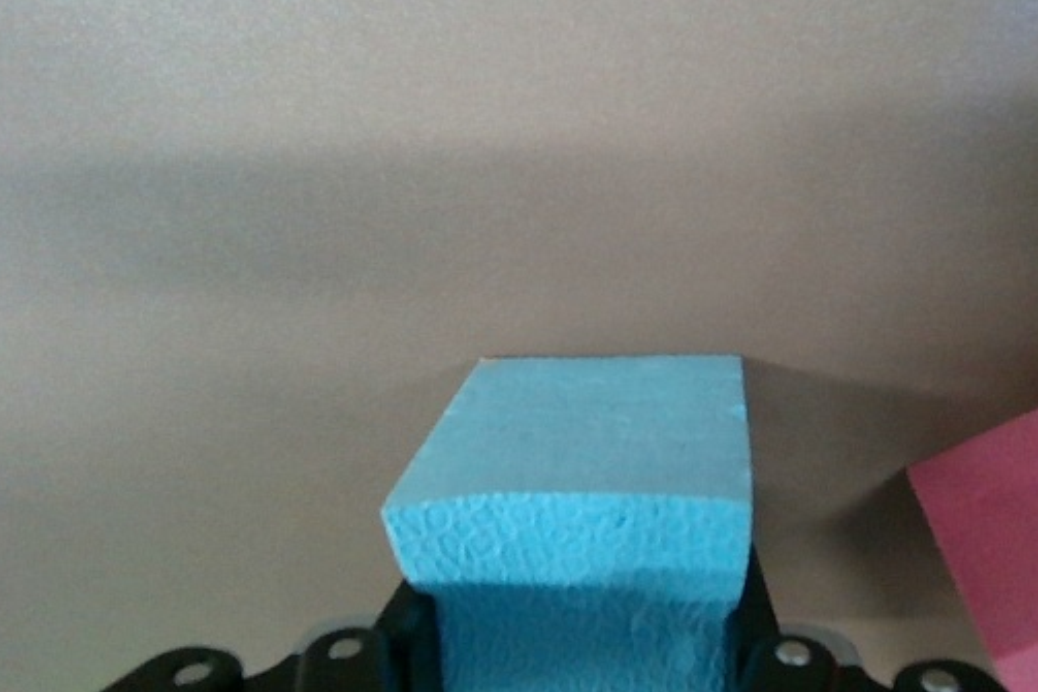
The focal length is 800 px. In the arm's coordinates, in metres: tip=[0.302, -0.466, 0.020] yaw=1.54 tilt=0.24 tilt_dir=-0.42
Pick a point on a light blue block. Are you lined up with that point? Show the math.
Light blue block: pixel (572, 511)
Where the gripper would land: (589, 606)
Gap right in the picture ≈ 0.004 m
Gap up in the picture ≈ 0.042 m
Picture right, in the arm's axes = (cos(yaw), sin(yaw)) = (cos(1.54), sin(1.54)) = (0.031, 1.000)
Picture up, in the arm's axes = (-sin(yaw), cos(yaw)) = (-1.000, 0.031)
Move = gap right * picture right + gap up * picture up = 0.004 * (0.031, 1.000) + 0.042 * (-1.000, 0.031) = (-0.042, 0.005) m
New position = tip + move = (0.302, -0.466) + (-0.042, 0.005) = (0.260, -0.461) m
Length of the move = sqrt((-0.042)^2 + 0.005^2) = 0.042 m
Lined up (within 0.02 m)? 0.042 >= 0.02, so no
